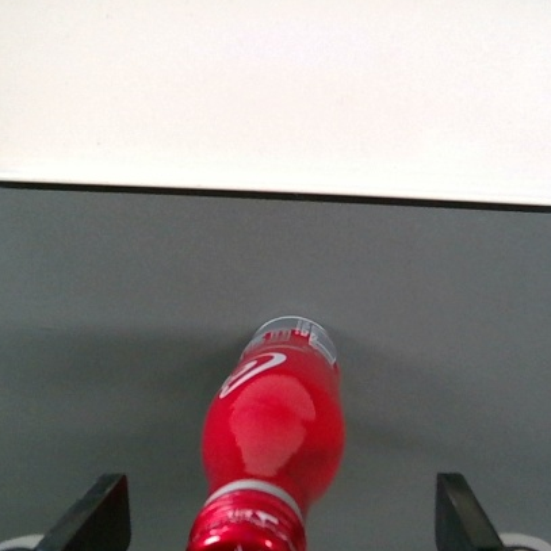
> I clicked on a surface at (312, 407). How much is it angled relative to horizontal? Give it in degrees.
63°.
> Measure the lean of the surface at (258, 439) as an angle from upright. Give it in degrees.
32°.
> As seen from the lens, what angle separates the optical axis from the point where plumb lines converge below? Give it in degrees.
7°.
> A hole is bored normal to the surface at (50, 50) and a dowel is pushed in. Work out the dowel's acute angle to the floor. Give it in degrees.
90°.
